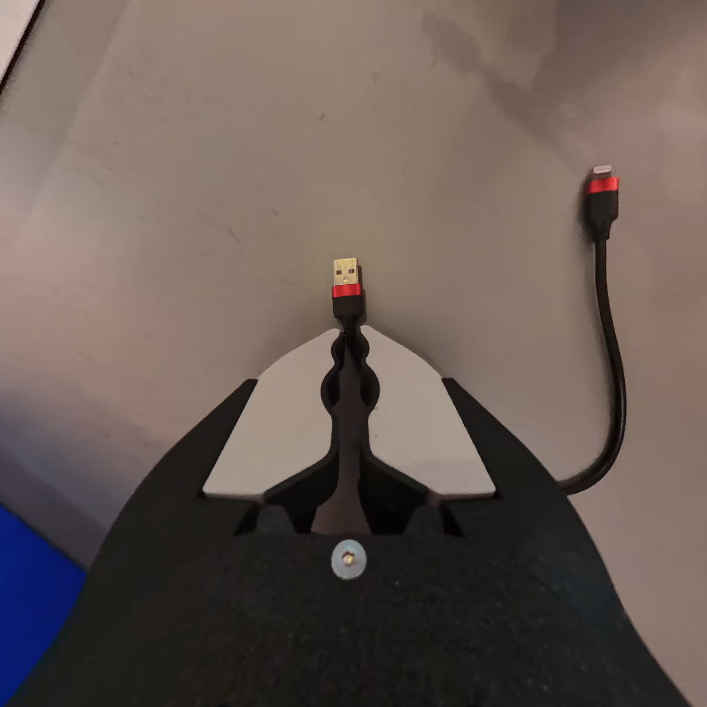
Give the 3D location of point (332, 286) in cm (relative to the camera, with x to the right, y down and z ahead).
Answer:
(-1.1, -3.4, 15.0)

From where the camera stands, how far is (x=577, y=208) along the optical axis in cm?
13.0

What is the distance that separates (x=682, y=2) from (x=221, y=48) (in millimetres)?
220

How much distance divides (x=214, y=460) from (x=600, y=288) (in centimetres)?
15.5

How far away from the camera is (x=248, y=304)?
15.8 cm

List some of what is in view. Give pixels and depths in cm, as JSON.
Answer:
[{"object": "grey table", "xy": [229, 153], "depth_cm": 16.4}]

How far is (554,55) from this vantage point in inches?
5.31

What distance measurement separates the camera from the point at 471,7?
0.14 meters

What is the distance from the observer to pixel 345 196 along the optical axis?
5.93 inches

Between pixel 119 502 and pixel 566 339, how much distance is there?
0.24 meters

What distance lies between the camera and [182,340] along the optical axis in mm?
164

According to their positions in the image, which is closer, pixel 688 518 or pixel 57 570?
pixel 688 518

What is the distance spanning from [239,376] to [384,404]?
100 millimetres

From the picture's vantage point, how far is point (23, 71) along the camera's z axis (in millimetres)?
196

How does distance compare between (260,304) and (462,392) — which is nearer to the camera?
(462,392)

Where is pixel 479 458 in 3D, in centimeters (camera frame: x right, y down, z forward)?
(3.0, 2.5, 7.0)

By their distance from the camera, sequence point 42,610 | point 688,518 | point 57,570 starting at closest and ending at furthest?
1. point 688,518
2. point 42,610
3. point 57,570

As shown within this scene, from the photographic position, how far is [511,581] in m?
0.05
